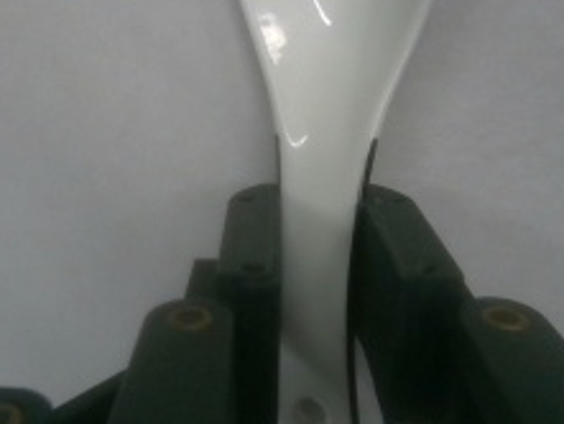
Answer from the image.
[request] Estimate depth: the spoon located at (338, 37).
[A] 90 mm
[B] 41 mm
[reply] A
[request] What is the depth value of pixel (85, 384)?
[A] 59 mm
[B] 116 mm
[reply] B
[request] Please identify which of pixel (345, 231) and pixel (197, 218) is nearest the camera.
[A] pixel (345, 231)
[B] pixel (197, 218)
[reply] A
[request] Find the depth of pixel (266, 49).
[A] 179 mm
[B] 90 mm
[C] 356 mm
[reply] B
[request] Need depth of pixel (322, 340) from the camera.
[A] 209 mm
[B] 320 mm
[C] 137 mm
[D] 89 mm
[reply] D
